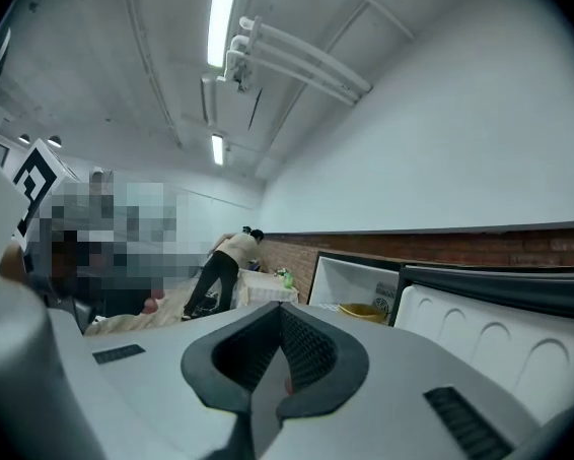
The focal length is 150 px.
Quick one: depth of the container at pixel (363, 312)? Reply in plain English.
The camera is 1.6 feet from the container at pixel (363, 312).

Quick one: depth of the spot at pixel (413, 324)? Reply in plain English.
The camera is 0.6 feet from the spot at pixel (413, 324).

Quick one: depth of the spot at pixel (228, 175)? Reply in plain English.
The camera is 14.1 feet from the spot at pixel (228, 175).

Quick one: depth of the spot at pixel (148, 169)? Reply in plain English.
The camera is 11.1 feet from the spot at pixel (148, 169).

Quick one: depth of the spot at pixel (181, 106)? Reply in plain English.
The camera is 6.9 feet from the spot at pixel (181, 106).

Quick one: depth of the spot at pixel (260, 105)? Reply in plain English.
The camera is 6.4 feet from the spot at pixel (260, 105).

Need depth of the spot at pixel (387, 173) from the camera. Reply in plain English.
It's roughly 2.8 feet from the lens.

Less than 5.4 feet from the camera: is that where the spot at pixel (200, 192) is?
No.

